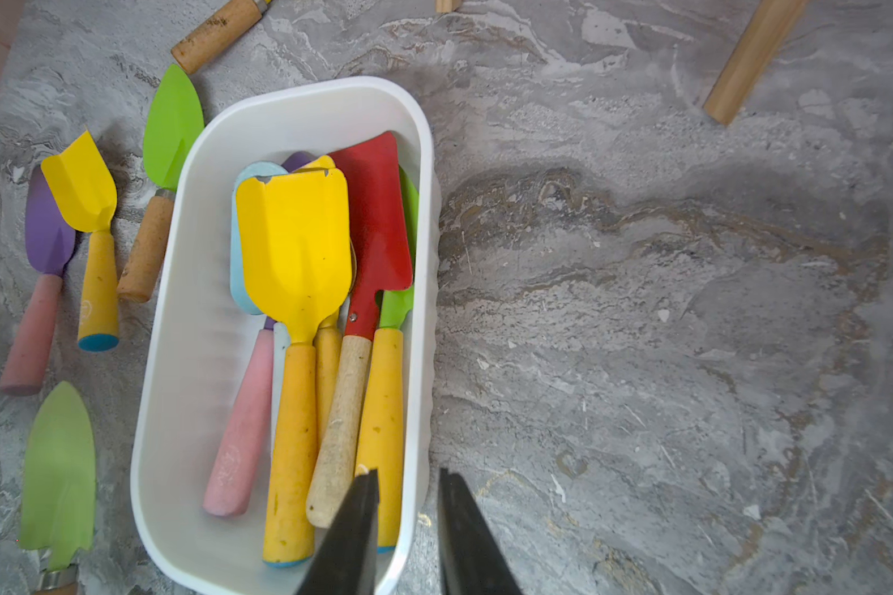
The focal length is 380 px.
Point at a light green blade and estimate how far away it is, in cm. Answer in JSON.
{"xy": [61, 467], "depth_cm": 23.1}
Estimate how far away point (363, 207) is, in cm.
24.5
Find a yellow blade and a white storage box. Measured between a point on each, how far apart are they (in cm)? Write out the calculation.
Yellow blade: at (291, 209), depth ≈ 23.6 cm
White storage box: at (204, 549), depth ≈ 19.0 cm
Difference across the image ≈ 16.9 cm
Depth difference = 23.6 - 19.0 = 4.6 cm
Distance = √(difference across the image² + depth difference²) = √(16.9² + 4.6²) = 17.5 cm
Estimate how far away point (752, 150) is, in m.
0.196
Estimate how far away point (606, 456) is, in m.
0.193
